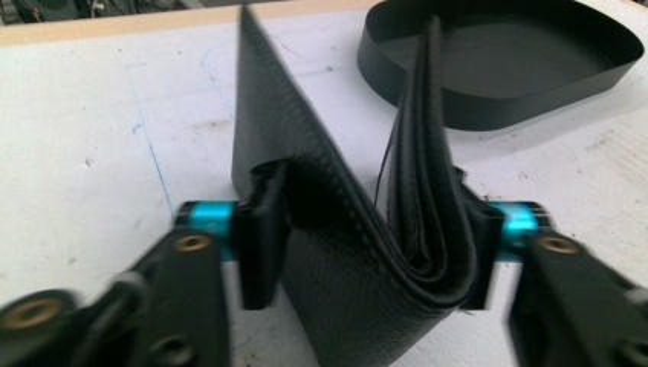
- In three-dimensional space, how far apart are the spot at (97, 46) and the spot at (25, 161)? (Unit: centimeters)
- Close to 12cm.
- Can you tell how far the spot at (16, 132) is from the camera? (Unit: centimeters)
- It's about 19cm away.
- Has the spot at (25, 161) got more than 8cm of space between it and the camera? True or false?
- true
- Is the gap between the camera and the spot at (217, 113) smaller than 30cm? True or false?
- true
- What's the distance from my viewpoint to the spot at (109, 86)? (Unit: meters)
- Around 0.22m.
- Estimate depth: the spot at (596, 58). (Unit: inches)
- 14in, roughly.
